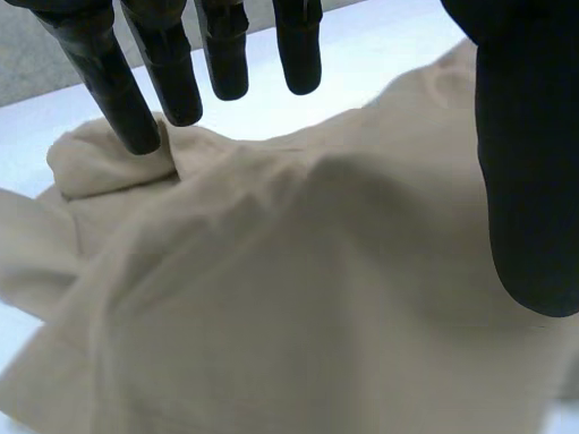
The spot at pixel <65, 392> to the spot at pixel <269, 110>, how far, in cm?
Approx. 32.3 centimeters
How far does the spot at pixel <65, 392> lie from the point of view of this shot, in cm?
Approx. 20.5 centimeters
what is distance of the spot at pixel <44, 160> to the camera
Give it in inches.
Approx. 18.2 inches
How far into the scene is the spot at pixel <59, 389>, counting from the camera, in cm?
Approx. 20.7 centimeters
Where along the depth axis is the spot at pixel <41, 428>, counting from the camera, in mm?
Approx. 197 millimeters
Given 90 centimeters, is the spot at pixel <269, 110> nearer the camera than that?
Yep
